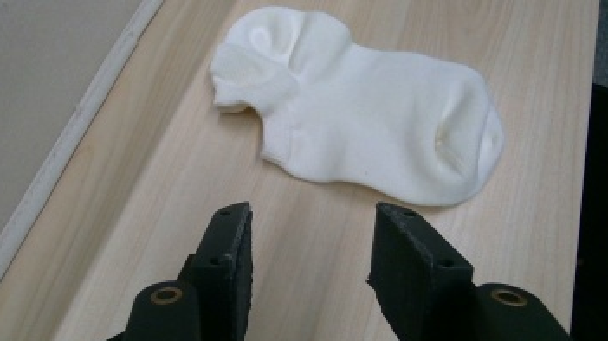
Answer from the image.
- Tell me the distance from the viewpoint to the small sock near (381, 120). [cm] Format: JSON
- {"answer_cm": 19.1}
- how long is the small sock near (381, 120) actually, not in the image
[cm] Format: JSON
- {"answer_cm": 14.8}
